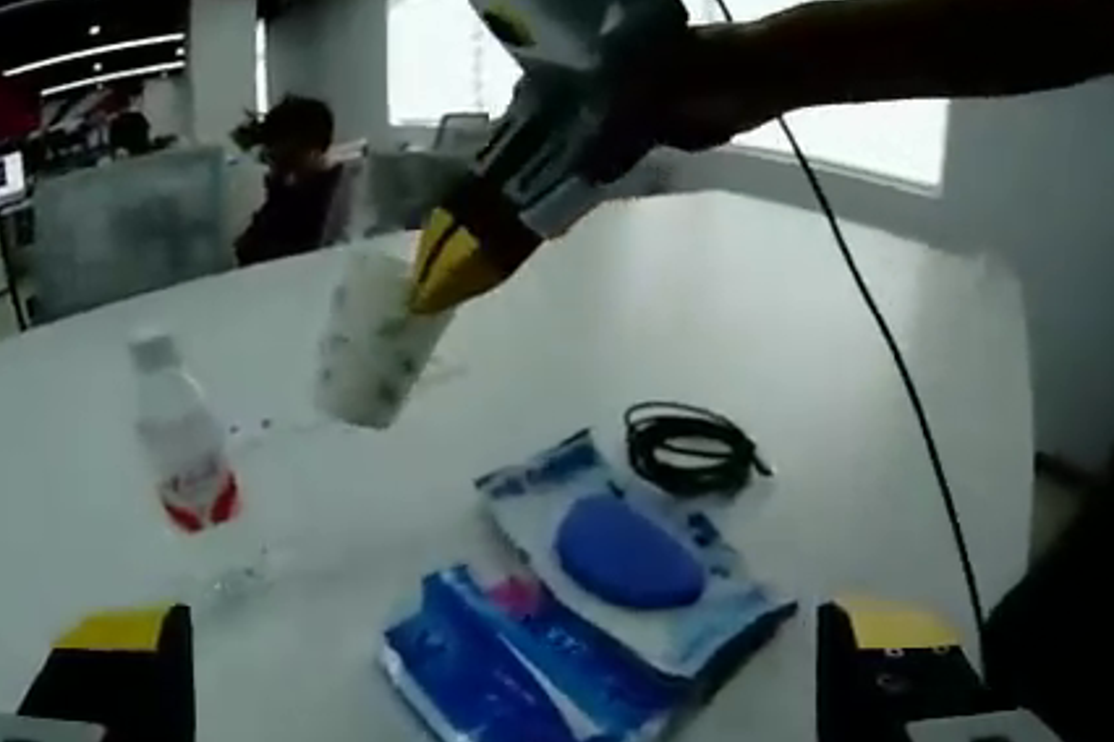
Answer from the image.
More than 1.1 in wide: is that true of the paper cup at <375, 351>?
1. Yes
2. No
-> 1.
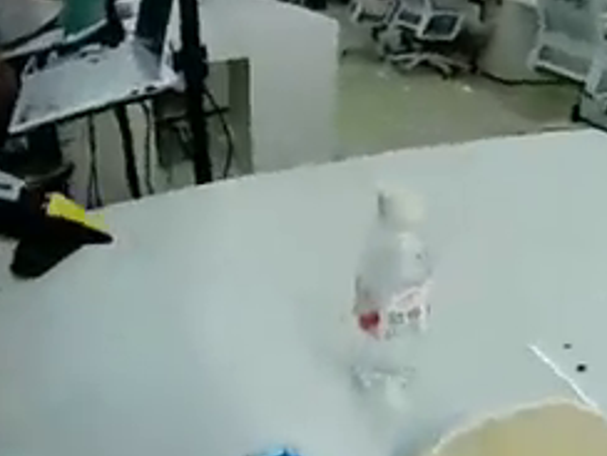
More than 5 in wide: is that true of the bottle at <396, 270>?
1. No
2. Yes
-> 1.
